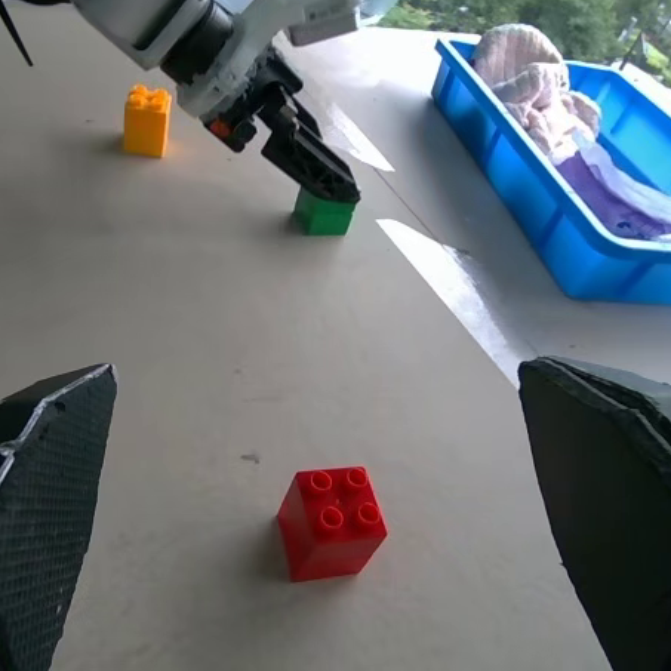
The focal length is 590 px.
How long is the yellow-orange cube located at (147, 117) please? about 0.046 m
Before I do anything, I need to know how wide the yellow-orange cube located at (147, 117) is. about 0.030 m
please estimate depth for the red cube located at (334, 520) about 0.216 m
